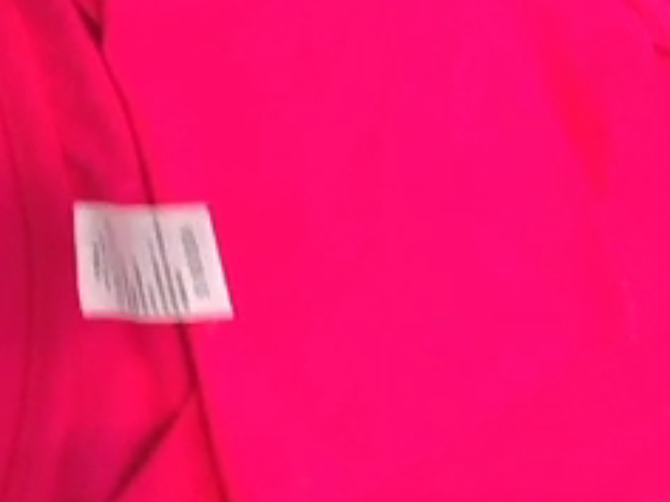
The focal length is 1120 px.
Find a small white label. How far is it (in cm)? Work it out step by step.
Pixel: (151, 262)
Endpoints: (153, 208), (153, 321)
Apparent span = 321 - 208 = 113 px
True span ~ 2.6 cm
Depth = focal length * true span / apparent span = 1120 * 2.6 / 113 = 25.8 cm
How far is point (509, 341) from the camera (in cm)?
34.7
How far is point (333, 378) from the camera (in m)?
0.304
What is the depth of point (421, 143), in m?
0.314
